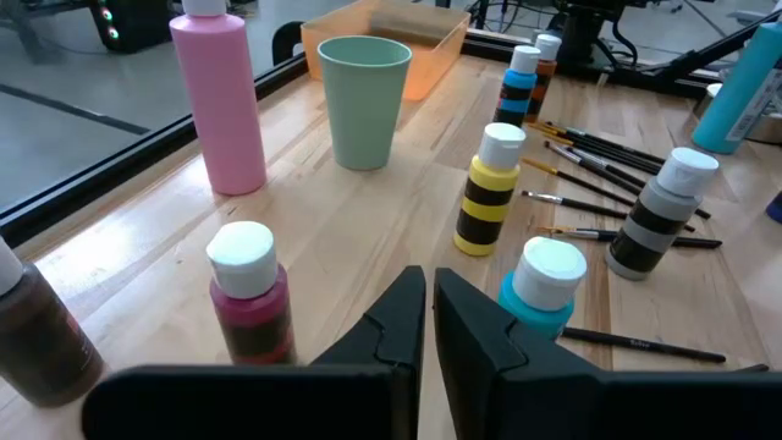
**Question:** From the camera's angle, does the light green cup head right if it's pushed away from the brown bottle @ (50, 358)?
a. yes b. no
**Answer:** a.

**Question:** With equal real widths, which would appear narrower in the image: the brown bottle @ (50, 358) or the light green cup?
a. the brown bottle b. the light green cup
**Answer:** b.

**Question:** Hit the brown bottle @ (50, 358) from its left side, as seen in the image: would it move toward the picture's middle?
a. no b. yes
**Answer:** b.

**Question:** Compared with the spot now at the image centre, does the turquoise paint bottle @ (753, 83) slip out of the picture earlier or later when the camera turns right?
a. earlier b. later
**Answer:** b.

**Question:** Would it be incorrect to say the pink paint bottle @ (208, 31) sits farther from the lens than the turquoise paint bottle @ (753, 83)?
a. yes b. no
**Answer:** a.

**Question:** When passing the pink paint bottle @ (208, 31) over to the light green cup, does the object travel rightward in the photo?
a. yes b. no
**Answer:** a.

